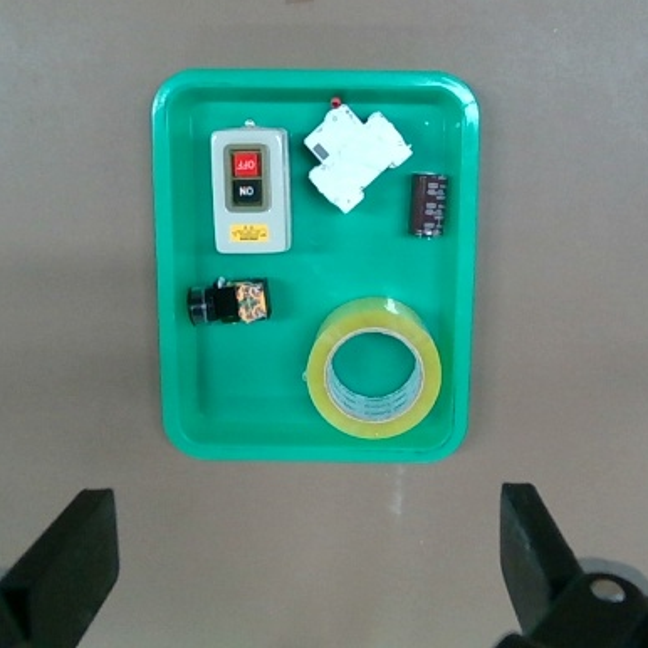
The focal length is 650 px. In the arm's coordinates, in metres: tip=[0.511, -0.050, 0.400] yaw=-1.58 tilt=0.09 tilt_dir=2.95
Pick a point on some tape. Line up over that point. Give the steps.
Tape: pixel (356, 413)
Where the gripper would land: (348, 240)
Gap right in the picture ~ 0.004 m
Gap up in the picture ~ -0.141 m
Picture right, in the arm's axes = (cos(yaw), sin(yaw)) = (cos(-1.58), sin(-1.58)) = (-0.009, -1.000)
Picture up, in the arm's axes = (-sin(yaw), cos(yaw)) = (1.000, -0.009)
Move = gap right * picture right + gap up * picture up = 0.004 * (-0.009, -1.000) + (-0.141) * (1.000, -0.009) = (-0.141, -0.003) m
Target = tip + move = (0.511, -0.050) + (-0.141, -0.003) = (0.370, -0.053) m
Length of the move = sqrt((-0.141)**2 + (-0.003)**2) = 0.141 m
Lined up to begin with (within 0.02 m)? 0.141 >= 0.02, so no
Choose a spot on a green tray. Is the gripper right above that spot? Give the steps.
Green tray: pixel (237, 403)
Where the gripper would land: (348, 240)
Gap right in the picture ~ -0.105 m
Gap up in the picture ~ -0.146 m
Picture right, in the arm's axes = (cos(yaw), sin(yaw)) = (cos(-1.58), sin(-1.58)) = (-0.009, -1.000)
Picture up, in the arm's axes = (-sin(yaw), cos(yaw)) = (1.000, -0.009)
Move = gap right * picture right + gap up * picture up = -0.105 * (-0.009, -1.000) + (-0.146) * (1.000, -0.009) = (-0.145, 0.106) m
Target = tip + move = (0.511, -0.050) + (-0.145, 0.106) = (0.366, 0.056) m
Length of the move = sqrt((-0.145)**2 + 0.106**2) = 0.180 m
Lined up (within 0.02 m)? 0.180 >= 0.02, so no
